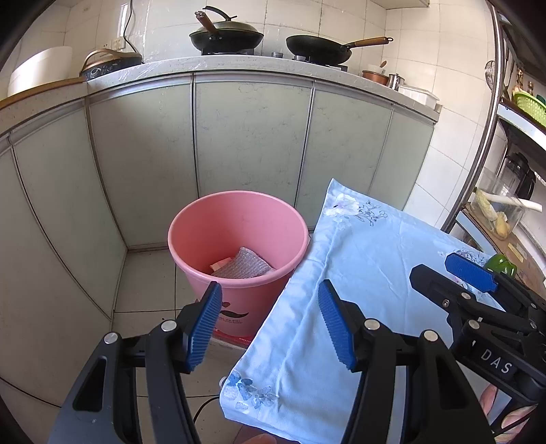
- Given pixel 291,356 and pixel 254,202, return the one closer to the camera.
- It's pixel 291,356.
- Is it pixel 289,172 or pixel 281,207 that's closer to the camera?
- Pixel 281,207 is closest.
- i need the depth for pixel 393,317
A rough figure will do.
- 23 centimeters.
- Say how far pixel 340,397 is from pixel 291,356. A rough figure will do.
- Roughly 7 centimeters in a straight line.
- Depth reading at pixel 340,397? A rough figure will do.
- 16 centimeters or so.
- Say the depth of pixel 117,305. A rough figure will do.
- I'd say 62 centimeters.
